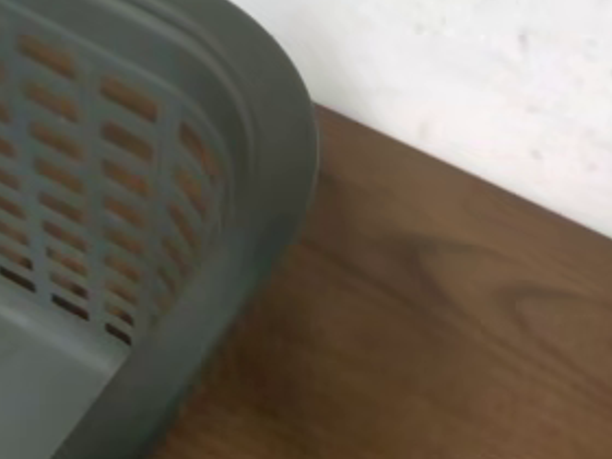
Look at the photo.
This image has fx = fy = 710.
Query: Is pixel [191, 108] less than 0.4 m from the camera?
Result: yes
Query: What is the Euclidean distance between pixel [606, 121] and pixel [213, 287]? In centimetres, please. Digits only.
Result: 42.0
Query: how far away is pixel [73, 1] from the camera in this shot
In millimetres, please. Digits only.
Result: 255
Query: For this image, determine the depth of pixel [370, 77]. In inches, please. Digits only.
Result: 22.6
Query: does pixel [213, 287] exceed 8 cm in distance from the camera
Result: yes
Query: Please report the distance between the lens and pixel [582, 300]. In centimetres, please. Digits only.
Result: 54.7
